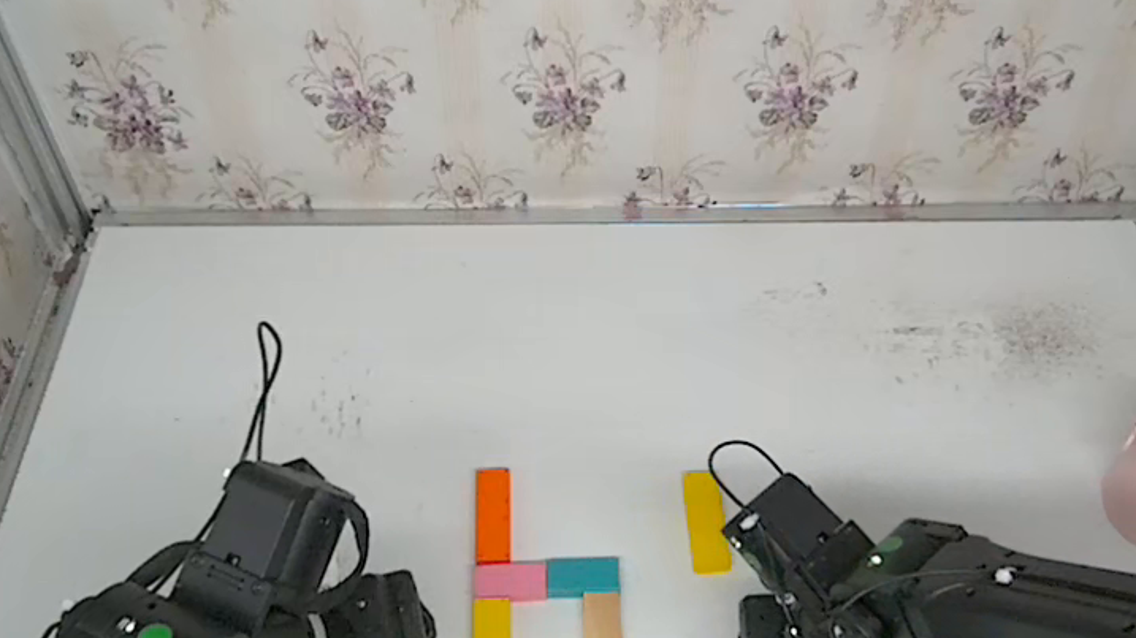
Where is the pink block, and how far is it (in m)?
(490, 577), 0.963 m
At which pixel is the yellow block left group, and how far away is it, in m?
(493, 621), 0.933 m
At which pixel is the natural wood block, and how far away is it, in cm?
(606, 627), 92.5 cm
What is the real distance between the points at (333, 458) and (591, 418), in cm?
23.7
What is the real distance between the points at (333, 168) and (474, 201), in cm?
15.2
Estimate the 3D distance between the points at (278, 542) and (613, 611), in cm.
42.4
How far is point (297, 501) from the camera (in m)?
0.587
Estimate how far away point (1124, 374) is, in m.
1.104
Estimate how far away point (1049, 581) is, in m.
0.585
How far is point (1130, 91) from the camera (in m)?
1.168
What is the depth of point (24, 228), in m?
1.195
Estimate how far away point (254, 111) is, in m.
1.169
